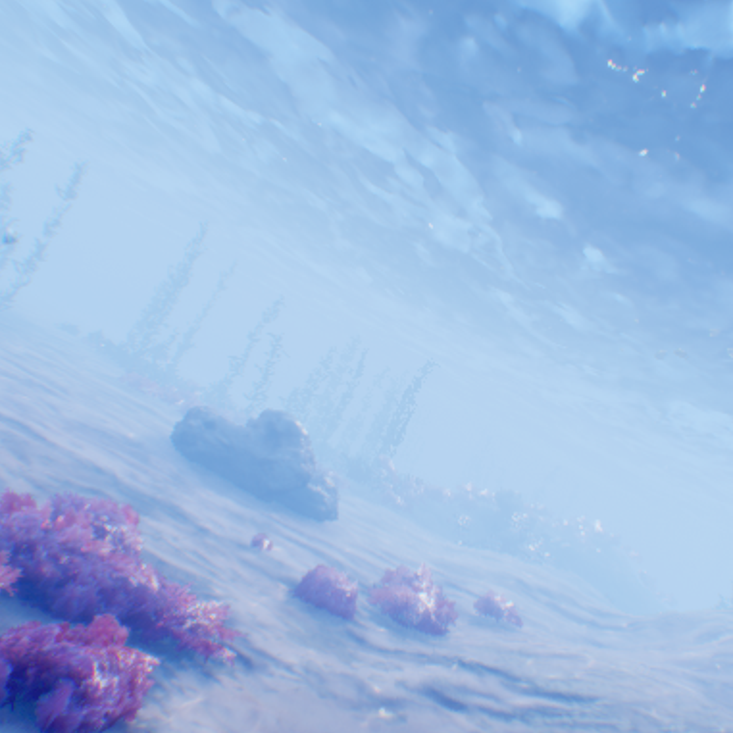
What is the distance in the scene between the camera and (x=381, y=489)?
104 feet

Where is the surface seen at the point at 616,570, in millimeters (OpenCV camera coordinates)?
(15985, 12956, 37354)

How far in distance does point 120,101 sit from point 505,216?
24.4 m

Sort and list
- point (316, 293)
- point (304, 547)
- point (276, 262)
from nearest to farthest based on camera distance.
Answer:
point (304, 547) → point (276, 262) → point (316, 293)

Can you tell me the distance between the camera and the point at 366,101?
21.2 m

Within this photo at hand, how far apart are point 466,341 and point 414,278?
11279mm

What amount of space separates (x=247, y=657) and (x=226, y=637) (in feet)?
1.09

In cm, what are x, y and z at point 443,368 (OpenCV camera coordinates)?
(877, 23, 6700)

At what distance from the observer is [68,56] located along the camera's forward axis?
111 ft

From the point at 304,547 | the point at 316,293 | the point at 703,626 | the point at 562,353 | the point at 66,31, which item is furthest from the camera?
the point at 316,293

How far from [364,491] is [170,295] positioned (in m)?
15.0

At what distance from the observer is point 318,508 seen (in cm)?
1763

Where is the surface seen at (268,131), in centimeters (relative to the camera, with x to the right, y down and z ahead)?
(-425, -1062, 2869)

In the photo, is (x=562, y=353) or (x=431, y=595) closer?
(x=431, y=595)

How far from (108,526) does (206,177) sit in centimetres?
3830

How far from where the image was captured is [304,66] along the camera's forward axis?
69.7 ft

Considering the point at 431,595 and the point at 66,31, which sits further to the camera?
the point at 66,31

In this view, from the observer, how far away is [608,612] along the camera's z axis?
752 inches

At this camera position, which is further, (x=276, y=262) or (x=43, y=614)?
(x=276, y=262)

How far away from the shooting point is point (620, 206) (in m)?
18.6

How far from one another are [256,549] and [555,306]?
22746mm

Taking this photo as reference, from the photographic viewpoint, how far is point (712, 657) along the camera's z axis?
39.9 feet

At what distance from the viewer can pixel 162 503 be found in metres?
11.7
